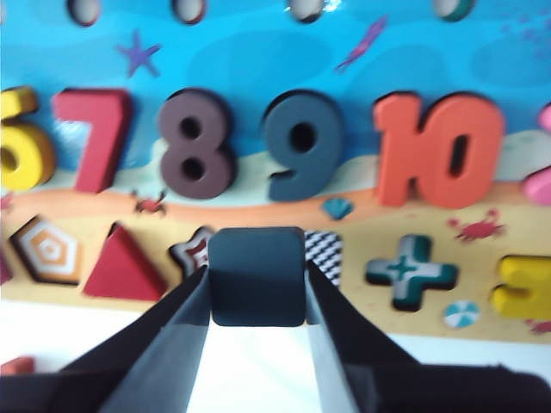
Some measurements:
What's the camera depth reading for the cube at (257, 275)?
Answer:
0.12m
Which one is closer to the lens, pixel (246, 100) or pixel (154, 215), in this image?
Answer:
Pixel (246, 100)
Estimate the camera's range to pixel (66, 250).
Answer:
0.18m
